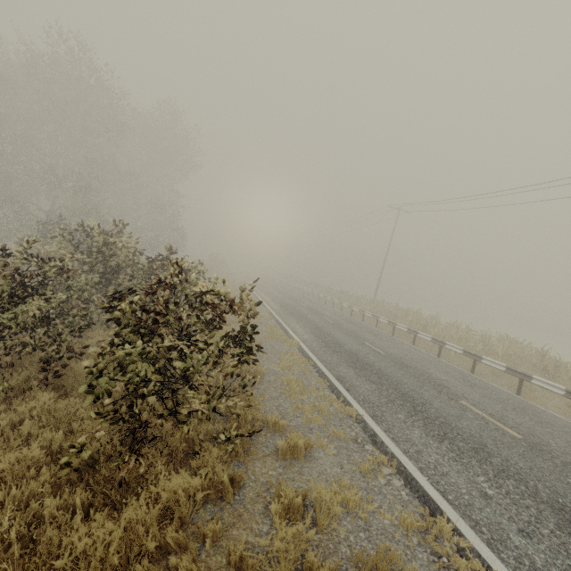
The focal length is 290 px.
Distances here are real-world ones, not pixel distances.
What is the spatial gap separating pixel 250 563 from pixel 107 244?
29.8 feet

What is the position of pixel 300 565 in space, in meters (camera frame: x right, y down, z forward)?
(0.16, 3.13, 3.20)

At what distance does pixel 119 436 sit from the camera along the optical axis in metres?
4.12

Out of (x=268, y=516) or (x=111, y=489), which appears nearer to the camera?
(x=111, y=489)

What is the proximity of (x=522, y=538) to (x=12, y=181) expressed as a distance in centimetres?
3136

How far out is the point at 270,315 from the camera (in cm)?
1798

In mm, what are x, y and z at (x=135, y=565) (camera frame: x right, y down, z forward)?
(-1454, 2706, 2762)

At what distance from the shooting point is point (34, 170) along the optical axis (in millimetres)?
22391

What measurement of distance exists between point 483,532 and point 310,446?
102 inches

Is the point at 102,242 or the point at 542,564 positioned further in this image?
the point at 102,242

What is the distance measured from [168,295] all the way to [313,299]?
92.8ft

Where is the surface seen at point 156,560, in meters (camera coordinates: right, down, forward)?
(-1.41, 3.01, 3.12)

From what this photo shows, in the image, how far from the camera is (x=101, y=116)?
2225cm

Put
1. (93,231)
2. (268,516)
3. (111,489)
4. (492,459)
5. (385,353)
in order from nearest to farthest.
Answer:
(111,489), (268,516), (492,459), (93,231), (385,353)

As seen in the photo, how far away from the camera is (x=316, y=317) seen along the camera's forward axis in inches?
753

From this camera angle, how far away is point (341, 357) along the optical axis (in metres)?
10.9

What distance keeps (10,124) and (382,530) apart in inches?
1303

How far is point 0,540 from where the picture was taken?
2.91 m

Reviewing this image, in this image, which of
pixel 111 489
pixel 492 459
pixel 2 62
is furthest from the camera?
pixel 2 62

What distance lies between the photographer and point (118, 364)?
3.66m

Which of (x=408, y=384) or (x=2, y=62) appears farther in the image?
(x=2, y=62)

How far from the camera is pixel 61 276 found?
21.4 feet

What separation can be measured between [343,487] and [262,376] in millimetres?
4111
